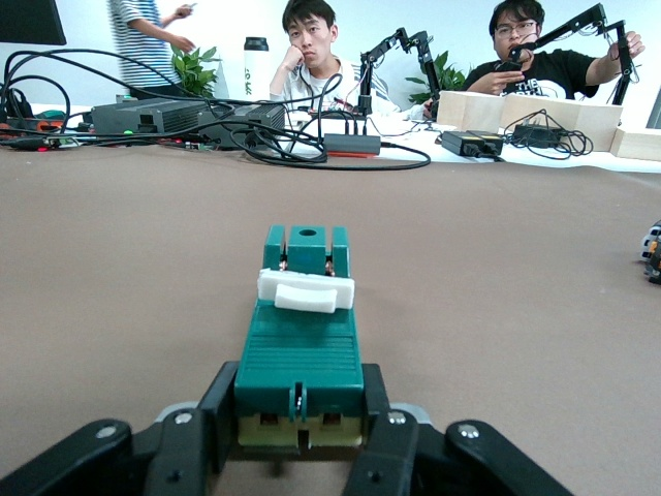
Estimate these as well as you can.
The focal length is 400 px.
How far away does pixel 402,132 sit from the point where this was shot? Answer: 91.0 centimeters.
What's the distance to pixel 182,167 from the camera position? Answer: 51.2 centimeters.
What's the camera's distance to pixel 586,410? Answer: 16.4 centimeters.
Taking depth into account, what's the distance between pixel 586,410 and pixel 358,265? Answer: 15.5 centimeters.
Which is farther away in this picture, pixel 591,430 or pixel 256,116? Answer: Pixel 256,116.
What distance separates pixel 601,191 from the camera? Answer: 49.8 centimeters.
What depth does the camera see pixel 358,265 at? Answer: 28.0 centimeters.
